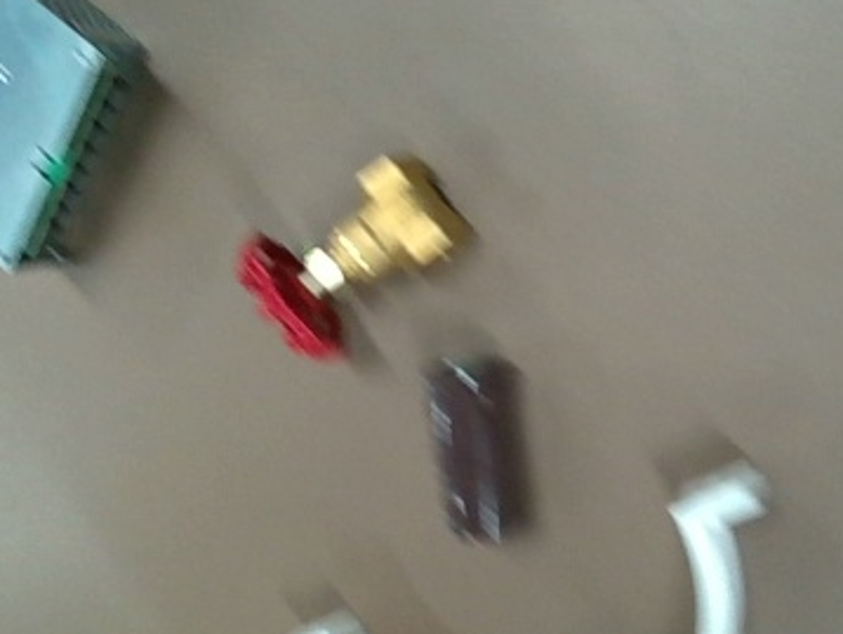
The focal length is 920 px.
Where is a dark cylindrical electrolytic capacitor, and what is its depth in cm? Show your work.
Position in the image: (474, 392)
Opposite edges: (470, 359), (485, 540)
Apparent span = √((485 - 470)² + (540 - 359)²) = 182 px
True span ≈ 6.4 cm
Distance = focal length · true span / apparent span = 920 · 6.4 / 182 = 32.4 cm
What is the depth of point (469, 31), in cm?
31.7
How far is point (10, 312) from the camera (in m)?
0.41
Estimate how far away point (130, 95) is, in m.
0.37
